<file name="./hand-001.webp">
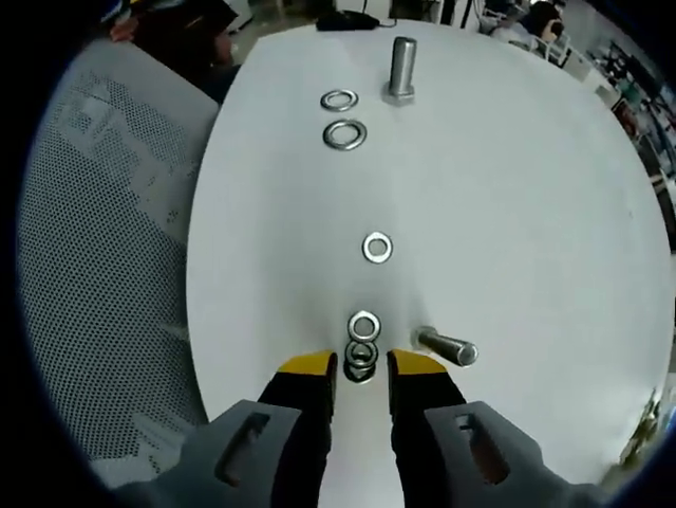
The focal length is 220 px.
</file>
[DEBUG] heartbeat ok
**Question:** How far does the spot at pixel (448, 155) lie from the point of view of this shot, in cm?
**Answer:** 15.5 centimetres

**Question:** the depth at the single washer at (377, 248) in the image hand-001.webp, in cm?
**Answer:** 13.8 centimetres

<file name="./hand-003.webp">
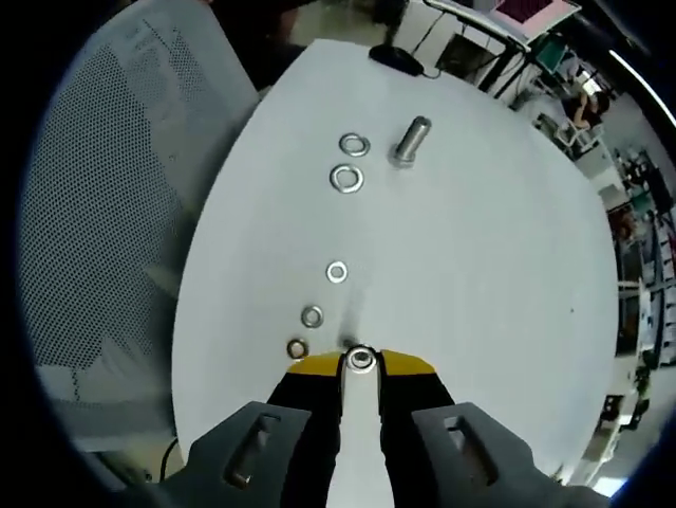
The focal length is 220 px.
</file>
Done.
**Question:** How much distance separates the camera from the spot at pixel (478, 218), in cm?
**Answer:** 24.8 centimetres

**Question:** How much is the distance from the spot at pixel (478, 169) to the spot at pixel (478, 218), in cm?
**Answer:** 8.6 centimetres

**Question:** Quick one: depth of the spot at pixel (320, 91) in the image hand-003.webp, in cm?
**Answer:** 26.0 centimetres

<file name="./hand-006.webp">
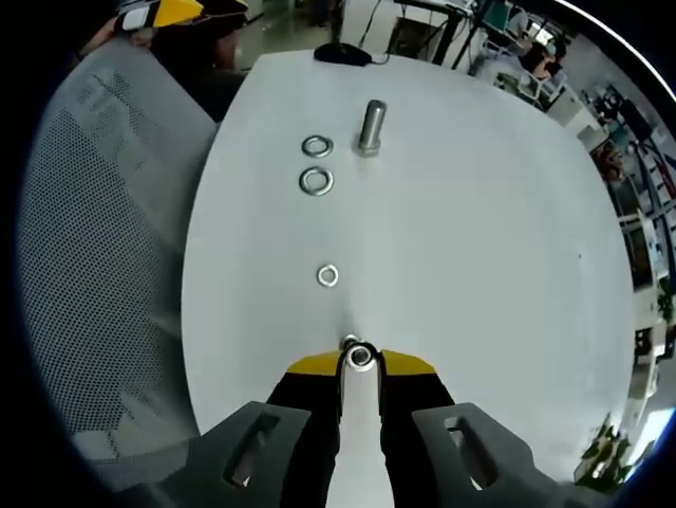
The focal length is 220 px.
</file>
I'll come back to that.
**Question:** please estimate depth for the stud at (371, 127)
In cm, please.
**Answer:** 20.1 centimetres

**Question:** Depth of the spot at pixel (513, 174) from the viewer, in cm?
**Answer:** 27.2 centimetres

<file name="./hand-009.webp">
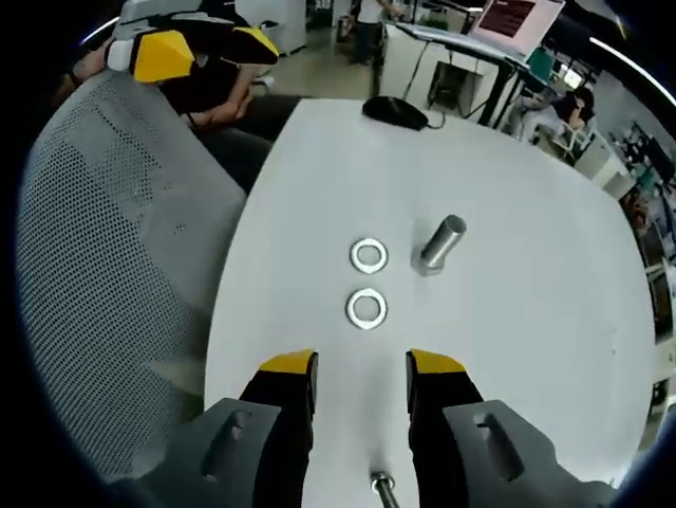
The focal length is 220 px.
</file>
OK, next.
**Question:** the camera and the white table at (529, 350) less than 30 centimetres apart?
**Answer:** yes

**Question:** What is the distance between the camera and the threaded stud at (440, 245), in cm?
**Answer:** 16.7 centimetres

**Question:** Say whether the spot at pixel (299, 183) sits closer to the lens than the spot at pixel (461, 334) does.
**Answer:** no

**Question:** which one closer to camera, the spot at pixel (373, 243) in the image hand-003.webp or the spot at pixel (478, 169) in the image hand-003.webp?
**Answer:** the spot at pixel (373, 243) in the image hand-003.webp

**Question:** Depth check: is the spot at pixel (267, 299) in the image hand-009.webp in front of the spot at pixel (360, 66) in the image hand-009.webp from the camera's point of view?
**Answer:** yes

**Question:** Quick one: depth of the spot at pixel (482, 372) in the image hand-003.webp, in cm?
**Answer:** 20.0 centimetres

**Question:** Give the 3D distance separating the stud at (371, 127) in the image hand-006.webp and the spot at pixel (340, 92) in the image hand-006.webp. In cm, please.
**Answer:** 14.3 centimetres

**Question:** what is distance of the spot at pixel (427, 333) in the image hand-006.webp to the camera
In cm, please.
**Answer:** 18.7 centimetres

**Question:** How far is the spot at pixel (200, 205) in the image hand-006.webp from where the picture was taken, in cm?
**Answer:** 19.8 centimetres

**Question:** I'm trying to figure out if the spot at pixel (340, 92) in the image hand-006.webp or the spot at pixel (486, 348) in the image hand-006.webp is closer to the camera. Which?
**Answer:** the spot at pixel (486, 348) in the image hand-006.webp

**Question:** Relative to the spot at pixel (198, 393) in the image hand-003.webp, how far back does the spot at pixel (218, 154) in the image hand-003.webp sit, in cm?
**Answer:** 7.4 centimetres

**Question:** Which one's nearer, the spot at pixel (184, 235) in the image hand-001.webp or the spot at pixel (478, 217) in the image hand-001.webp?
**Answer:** the spot at pixel (478, 217) in the image hand-001.webp

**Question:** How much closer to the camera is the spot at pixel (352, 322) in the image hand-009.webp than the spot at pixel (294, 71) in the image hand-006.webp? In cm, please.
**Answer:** 11.1 centimetres

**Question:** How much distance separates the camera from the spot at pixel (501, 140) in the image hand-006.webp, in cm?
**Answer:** 29.9 centimetres

